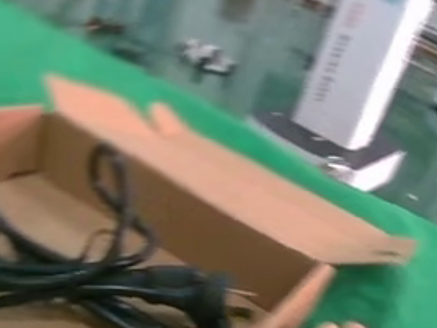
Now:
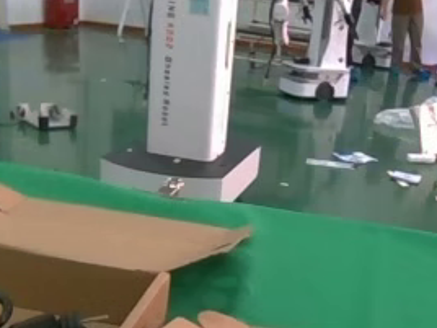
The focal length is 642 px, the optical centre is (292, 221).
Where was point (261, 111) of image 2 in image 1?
[408, 117]
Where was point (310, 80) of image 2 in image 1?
out of view
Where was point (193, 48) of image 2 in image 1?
[371, 34]
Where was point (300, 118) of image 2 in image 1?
out of view
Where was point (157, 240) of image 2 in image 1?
[316, 223]
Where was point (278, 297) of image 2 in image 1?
out of view
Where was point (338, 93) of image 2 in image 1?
out of view
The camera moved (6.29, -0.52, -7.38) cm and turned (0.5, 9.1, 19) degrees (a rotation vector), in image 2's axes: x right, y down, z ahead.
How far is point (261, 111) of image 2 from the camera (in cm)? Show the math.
In image 1: (408, 117)
Lens distortion: small
Without the rotation = (408, 117) rotated by (-0.5, -9.1, -19) degrees = (268, 109)
Parallax in x = 268 - 261 = 7 px, too small to triangulate
Estimated depth ≈ 489.8 cm
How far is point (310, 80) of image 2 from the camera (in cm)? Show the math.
In image 1: out of view, so can't triangulate
Estimated depth ≈ 551.6 cm
